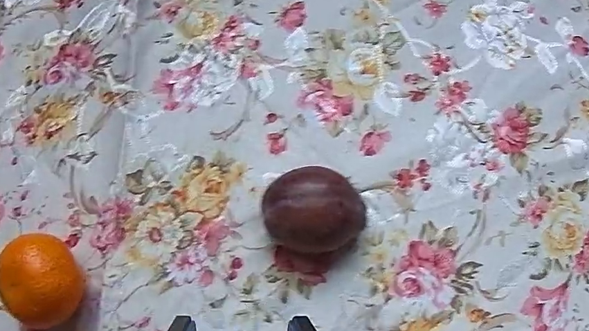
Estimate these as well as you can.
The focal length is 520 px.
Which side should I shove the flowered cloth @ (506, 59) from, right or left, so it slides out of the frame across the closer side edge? Left
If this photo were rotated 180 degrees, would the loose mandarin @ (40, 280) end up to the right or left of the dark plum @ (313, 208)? Right
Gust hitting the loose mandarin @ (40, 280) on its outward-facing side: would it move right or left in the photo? Right
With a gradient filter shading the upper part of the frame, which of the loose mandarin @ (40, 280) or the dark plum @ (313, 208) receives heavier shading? The dark plum
